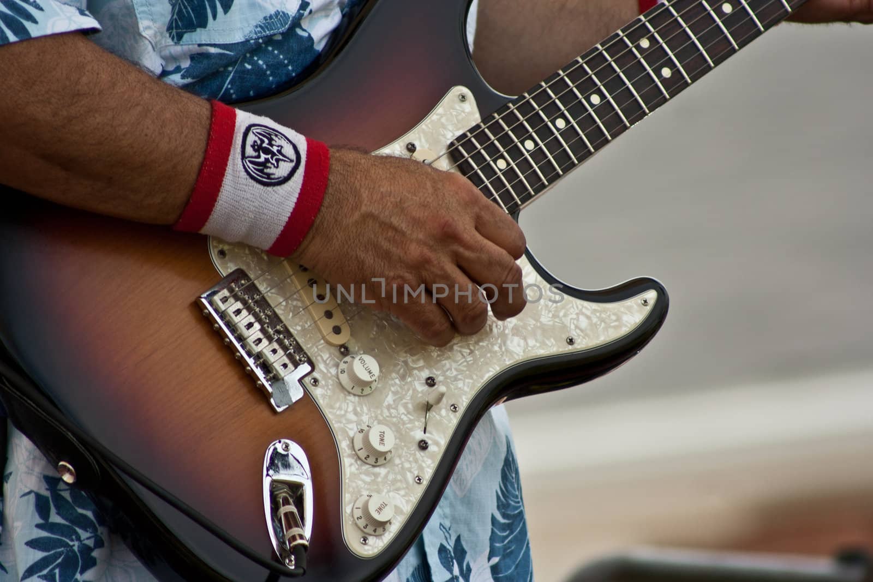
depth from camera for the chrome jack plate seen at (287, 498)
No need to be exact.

711 millimetres

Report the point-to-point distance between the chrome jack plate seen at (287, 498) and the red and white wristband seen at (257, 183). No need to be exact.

169 millimetres

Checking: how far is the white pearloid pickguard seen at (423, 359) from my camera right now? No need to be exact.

784 millimetres

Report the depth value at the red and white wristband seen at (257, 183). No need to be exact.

722 millimetres

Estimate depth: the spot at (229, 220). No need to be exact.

725 millimetres

